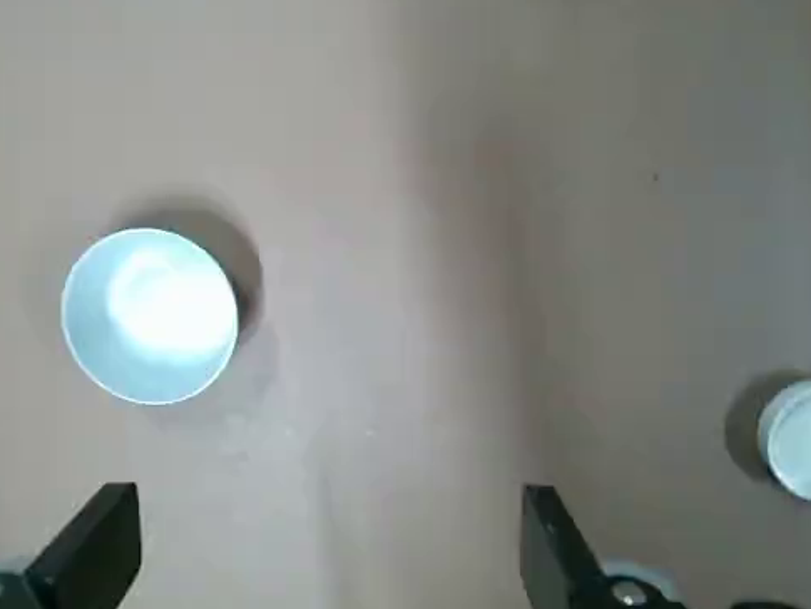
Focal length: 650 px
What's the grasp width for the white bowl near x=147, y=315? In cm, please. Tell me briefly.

The true width of the white bowl near x=147, y=315 is 11.8 centimeters.

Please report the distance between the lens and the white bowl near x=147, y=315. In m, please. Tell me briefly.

The white bowl near x=147, y=315 has a depth from the camera of 0.469 meters.

